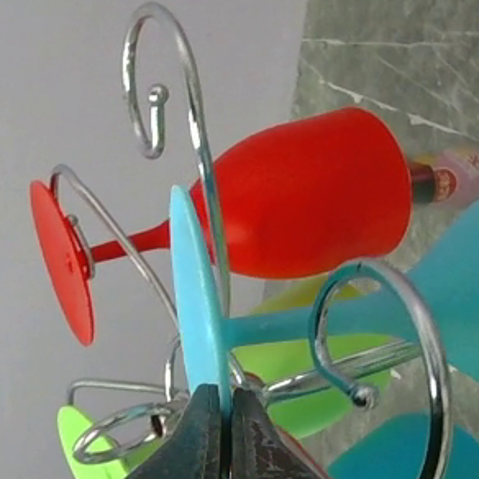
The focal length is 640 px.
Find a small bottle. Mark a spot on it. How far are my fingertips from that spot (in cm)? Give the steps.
Where the fingertips would meet: pixel (240, 392), depth ≈ 14.9 cm
Small bottle: pixel (453, 176), depth ≈ 44.5 cm
Forward = object depth − fingertip depth = 44.5 − 14.9 = 29.6 cm
Right of the fingertips ≈ 15.1 cm
Down from the fingertips ≈ -11.2 cm
Distance = √(forward² + right² + down²) = √(29.6² + 15.1² + (-11.2)²) = 35.1 cm
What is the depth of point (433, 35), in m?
0.495
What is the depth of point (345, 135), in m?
0.318
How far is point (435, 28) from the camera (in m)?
0.492
